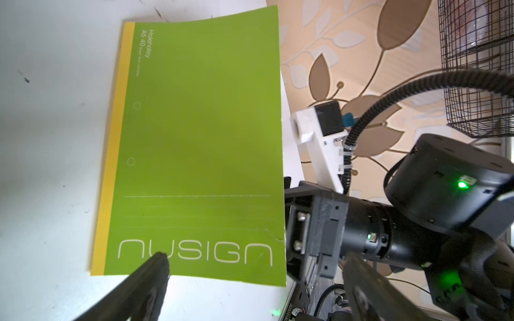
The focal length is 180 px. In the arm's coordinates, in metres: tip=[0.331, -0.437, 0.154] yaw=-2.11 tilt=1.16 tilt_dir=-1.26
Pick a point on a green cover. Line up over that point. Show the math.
Green cover: pixel (199, 196)
Where the gripper would land: (185, 250)
Offset right in the image ≈ 0.003 m
Offset up in the image ≈ 0.034 m
Image right, in the arm's axes = (cos(yaw), sin(yaw)) = (cos(-2.11), sin(-2.11)) = (-0.513, -0.858)
Image up, in the arm's axes = (-sin(yaw), cos(yaw)) = (0.858, -0.513)
Move = offset right × image right + offset up × image up = 0.003 × (-0.513, -0.858) + 0.034 × (0.858, -0.513) = (0.028, -0.020) m
Goal = tip + move = (0.331, -0.437) + (0.028, -0.020) = (0.359, -0.457) m
Distance to move = √(0.028² + (-0.020)²) = 0.034 m
Already lined up (within 0.02 m)? 0.034 ≥ 0.02, so no
